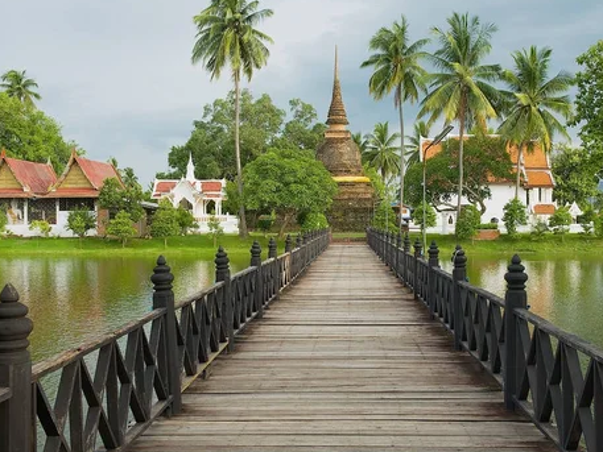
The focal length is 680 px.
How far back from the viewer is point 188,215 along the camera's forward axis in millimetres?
45051

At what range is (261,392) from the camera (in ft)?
20.4

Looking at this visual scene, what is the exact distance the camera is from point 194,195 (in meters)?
54.0

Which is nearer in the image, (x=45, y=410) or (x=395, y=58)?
(x=45, y=410)

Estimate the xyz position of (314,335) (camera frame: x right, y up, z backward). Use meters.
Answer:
(0.18, -1.49, -9.28)

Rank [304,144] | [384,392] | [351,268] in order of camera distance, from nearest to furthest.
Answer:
[384,392]
[351,268]
[304,144]

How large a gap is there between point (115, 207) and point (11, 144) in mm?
17684

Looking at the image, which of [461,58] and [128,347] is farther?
[461,58]

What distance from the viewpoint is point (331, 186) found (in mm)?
41950

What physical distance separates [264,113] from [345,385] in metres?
59.3

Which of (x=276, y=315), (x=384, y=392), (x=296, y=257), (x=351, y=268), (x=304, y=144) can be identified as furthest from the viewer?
(x=304, y=144)

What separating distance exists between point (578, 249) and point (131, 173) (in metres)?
40.2

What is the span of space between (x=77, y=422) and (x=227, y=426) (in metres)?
1.51

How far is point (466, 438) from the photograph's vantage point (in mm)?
4767

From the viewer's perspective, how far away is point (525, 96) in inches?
1622

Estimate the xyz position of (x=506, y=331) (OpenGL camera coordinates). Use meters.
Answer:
(1.67, -0.86, -5.50)

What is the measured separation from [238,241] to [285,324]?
31276mm

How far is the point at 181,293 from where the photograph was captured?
64.6 ft

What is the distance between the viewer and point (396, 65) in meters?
43.2

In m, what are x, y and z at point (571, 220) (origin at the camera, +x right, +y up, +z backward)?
(16.87, 0.33, -41.69)

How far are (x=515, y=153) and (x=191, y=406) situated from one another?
52.1 m

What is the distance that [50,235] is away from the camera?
46398 mm

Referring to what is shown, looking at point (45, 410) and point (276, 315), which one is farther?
point (276, 315)
